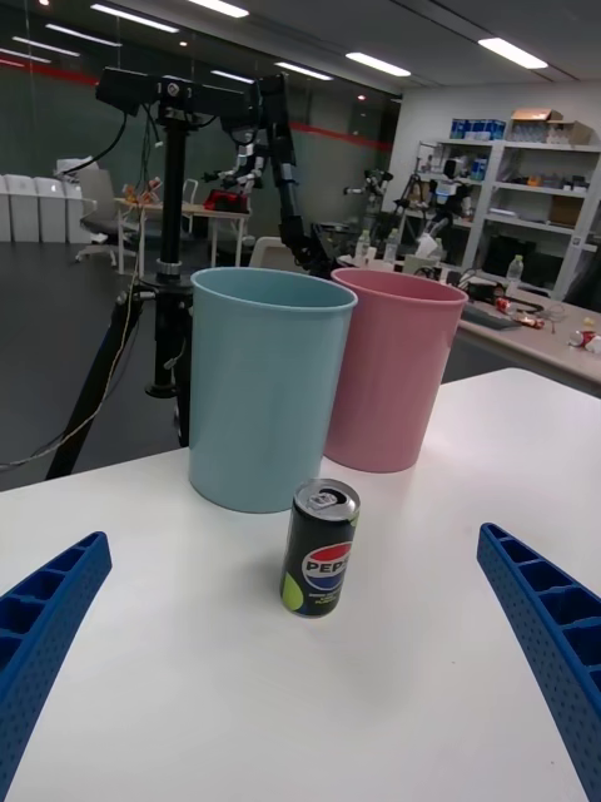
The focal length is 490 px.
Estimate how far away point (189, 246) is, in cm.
648.4
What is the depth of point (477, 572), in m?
0.475
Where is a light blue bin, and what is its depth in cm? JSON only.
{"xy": [263, 385], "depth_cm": 44.9}
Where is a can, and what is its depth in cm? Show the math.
Location: (319, 548)
Opposite edges: (304, 615), (331, 480)
Span in the image = √((331 − 304)² + (615 − 480)²) = 138 px
Physical span ≈ 11.1 cm
Distance from the camera = focal length × physical span ÷ span in the image = 490 × 11.1 ÷ 138 = 39.4 cm
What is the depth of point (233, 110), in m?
0.743
